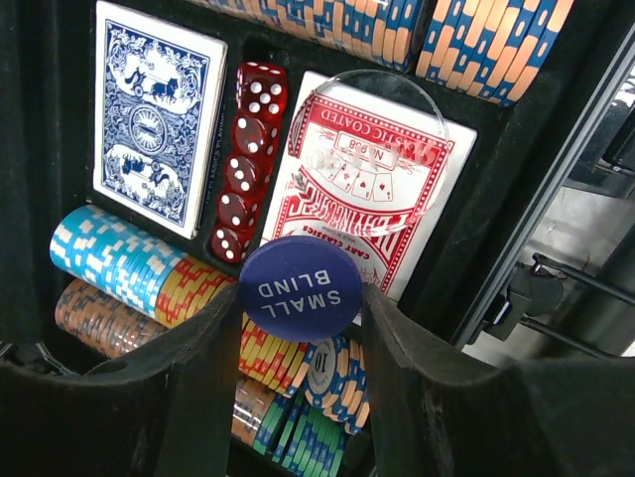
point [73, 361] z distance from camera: 0.236 meters
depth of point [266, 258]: 0.141 meters
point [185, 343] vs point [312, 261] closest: point [185, 343]
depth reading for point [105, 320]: 0.213 meters
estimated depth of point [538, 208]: 0.104 meters
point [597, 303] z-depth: 0.135 meters
